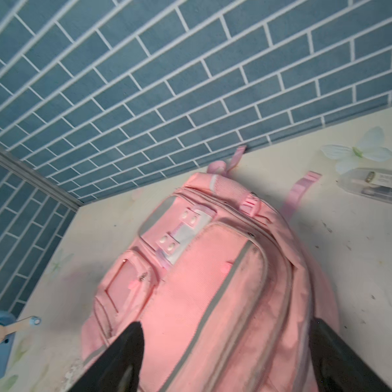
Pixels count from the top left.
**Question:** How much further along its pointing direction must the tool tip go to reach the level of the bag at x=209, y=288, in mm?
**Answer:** 154 mm

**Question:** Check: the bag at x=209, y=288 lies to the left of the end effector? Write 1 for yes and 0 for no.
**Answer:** 1

